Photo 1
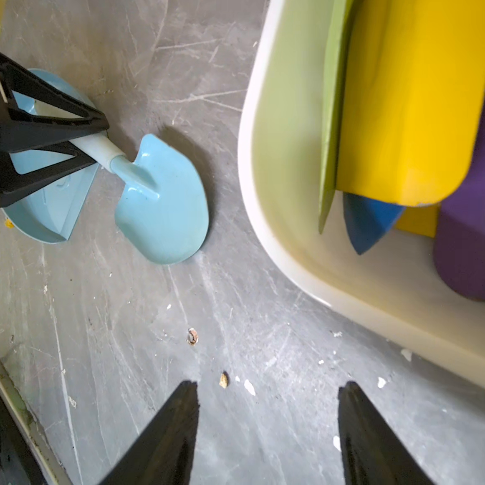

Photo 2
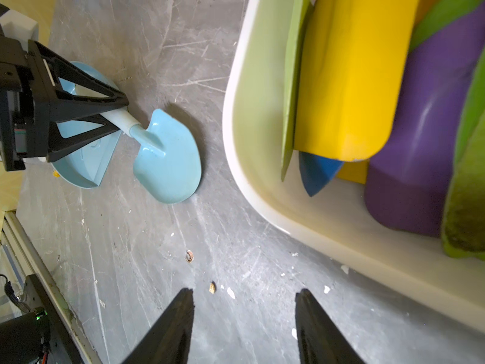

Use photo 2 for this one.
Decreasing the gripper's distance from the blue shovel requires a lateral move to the left.
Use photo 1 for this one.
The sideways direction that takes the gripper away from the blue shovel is right.
